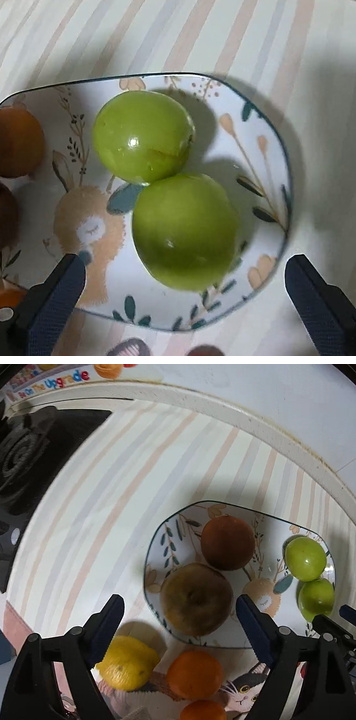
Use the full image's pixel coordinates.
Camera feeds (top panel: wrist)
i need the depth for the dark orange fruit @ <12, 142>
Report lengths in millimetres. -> Roughly 167 mm.
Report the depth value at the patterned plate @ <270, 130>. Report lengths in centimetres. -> The depth is 14.3 cm.
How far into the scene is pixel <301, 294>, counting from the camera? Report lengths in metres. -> It's 0.090 m away.
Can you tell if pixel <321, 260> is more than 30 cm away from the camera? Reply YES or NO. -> NO
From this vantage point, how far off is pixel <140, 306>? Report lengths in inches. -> I'd say 6.2 in.
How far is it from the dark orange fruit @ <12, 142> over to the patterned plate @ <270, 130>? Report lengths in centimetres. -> It comes to 16.9 cm.
